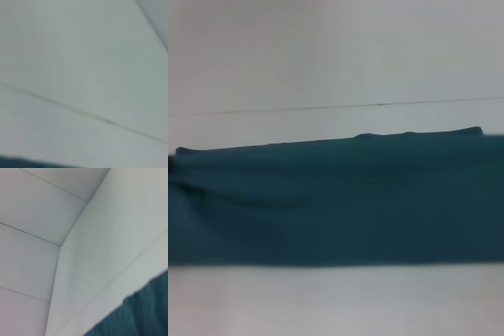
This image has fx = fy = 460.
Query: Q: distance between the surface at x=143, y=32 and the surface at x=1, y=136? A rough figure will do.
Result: 73 cm
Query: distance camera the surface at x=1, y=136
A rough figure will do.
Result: 42 cm
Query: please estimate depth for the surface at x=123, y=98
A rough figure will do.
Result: 71 cm
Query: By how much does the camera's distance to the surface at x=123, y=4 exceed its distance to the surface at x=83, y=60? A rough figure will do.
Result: 43 cm
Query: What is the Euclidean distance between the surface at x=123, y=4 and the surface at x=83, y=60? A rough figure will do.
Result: 46 cm
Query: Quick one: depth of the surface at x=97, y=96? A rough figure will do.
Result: 64 cm
